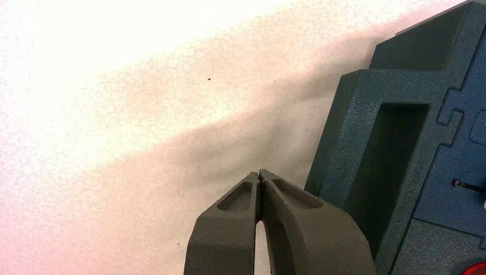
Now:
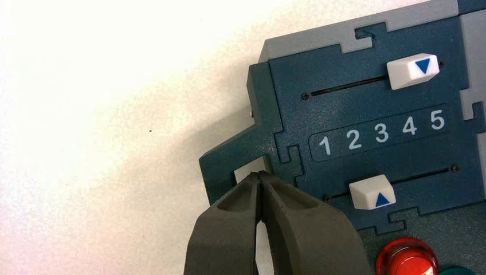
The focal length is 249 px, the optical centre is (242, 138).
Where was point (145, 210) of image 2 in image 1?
[188, 167]
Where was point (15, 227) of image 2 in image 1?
[40, 168]
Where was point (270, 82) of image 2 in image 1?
moved
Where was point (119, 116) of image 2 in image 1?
[177, 58]
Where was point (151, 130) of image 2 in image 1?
[209, 79]
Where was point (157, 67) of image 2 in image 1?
[229, 10]
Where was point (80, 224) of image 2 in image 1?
[113, 174]
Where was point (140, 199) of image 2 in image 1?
[184, 154]
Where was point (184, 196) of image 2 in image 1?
[234, 157]
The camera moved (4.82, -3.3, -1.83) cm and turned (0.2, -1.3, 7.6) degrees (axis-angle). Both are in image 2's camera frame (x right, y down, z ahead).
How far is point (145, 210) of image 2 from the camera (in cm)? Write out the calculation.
Match in image 1: (188, 167)
Lens distortion: small
With the camera's turn undone = (188, 167) rotated by (-0.2, 1.3, -7.6) degrees = (198, 174)
Shift in x = 198 − 145 = 53 px
Pixels from centre = 198 − 242 = -44 px
Depth = (focal length × move right − pixels from centre × move ahead) / shift = (249 × 4.82 − (-44) × (-1.83)) / 53 = (1200.18 − 80.52) / 53 = 1119.66 / 53 = 21.1 cm
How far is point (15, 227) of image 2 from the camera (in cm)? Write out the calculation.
Match in image 1: (40, 168)
Lens distortion: small
With the camera's turn undone = (40, 168) rotated by (-0.2, 1.3, -7.6) degrees = (55, 194)
Shift in x = 55 − 15 = 40 px
Pixels from centre = 55 − 242 = -187 px
Depth = (focal length × move right − pixels from centre × move ahead) / shift = (249 × 4.82 − (-187) × (-1.83)) / 40 = (1200.18 − 342.21) / 40 = 857.97 / 40 = 21.4 cm
